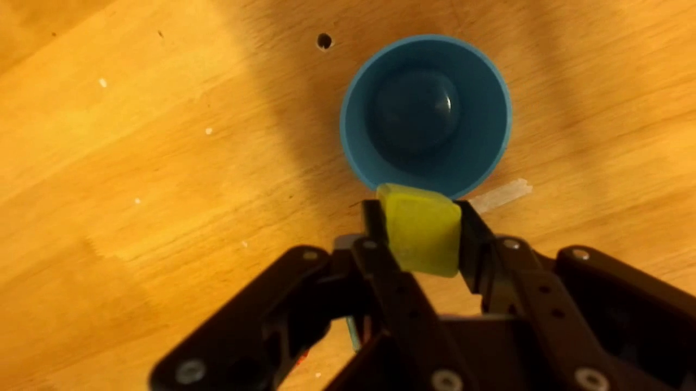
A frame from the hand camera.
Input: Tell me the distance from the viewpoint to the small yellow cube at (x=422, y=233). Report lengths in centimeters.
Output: I'd say 15.5 cm.
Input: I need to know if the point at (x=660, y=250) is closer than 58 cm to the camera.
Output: yep
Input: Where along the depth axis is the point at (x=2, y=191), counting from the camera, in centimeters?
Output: 37.7 cm from the camera.
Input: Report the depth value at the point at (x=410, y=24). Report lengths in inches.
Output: It's about 11.1 in away.
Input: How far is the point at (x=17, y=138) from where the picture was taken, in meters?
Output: Roughly 0.361 m.
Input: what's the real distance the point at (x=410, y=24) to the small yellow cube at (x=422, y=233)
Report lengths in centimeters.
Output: Approximately 18.6 cm.
